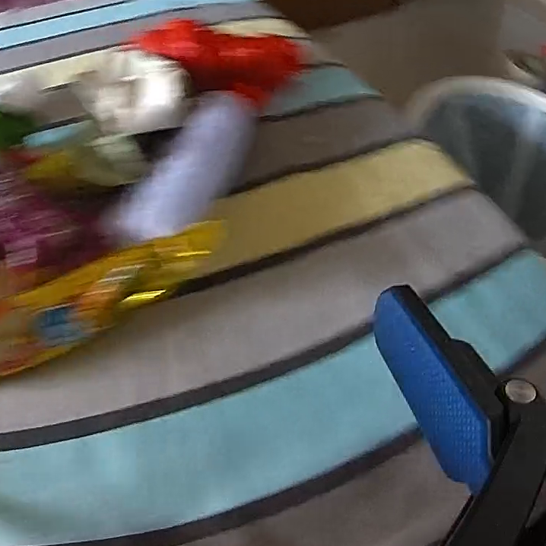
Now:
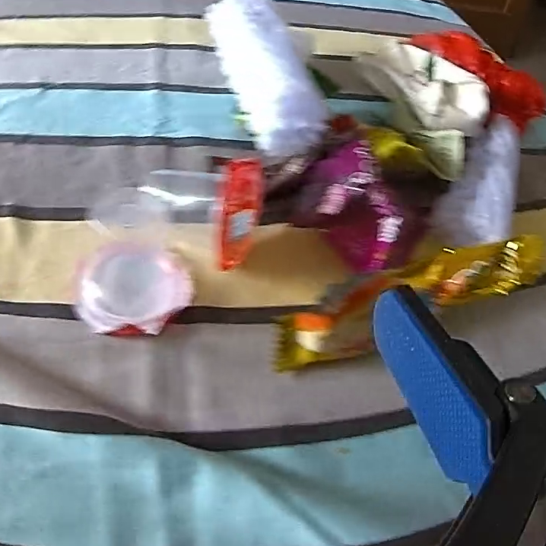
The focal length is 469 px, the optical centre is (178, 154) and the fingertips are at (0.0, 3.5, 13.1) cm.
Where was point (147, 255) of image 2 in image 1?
out of view
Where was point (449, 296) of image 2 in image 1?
[99, 309]
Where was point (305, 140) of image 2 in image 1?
out of view
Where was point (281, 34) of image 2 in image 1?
out of view
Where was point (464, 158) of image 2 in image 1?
[143, 156]
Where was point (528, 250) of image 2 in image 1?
[206, 239]
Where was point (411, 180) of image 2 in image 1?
[84, 195]
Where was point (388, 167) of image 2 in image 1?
[53, 189]
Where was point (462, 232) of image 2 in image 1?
[124, 236]
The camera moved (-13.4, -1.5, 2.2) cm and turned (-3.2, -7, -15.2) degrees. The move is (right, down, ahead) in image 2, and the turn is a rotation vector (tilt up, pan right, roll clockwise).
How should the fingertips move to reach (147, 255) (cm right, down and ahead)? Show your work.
In image 1: out of view, so can't triangulate
Depth ~ 19.3 cm
Right of the camera = (x - centre x) * depth / focal length = (147 - 178) * 19.3 / 469 = -1.3 cm
Down from the camera = (y - centre y) * depth / focal length = (255 - 154) * 19.3 / 469 = 4.2 cm
Offset = (right, down, depth) - fingertips = (-1.3, 4.2, 19.3) - (0.0, 3.5, 13.1) = (-1.3, 0.7, 6.2) cm
If I closed now, would that point be between the fingertips? no
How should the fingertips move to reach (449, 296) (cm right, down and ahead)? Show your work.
In image 1: (99, 309)
Lens distortion: too large to triangulate
Depth ~ 16.0 cm
Right of the camera ~ 11.0 cm
Down from the camera ~ 5.8 cm
Offset = (right, down, depth) - fingertips = (11.0, 5.8, 16.0) - (0.0, 3.5, 13.1) = (11.0, 2.3, 2.9) cm
If I closed now, would that point be between the fingertips? no
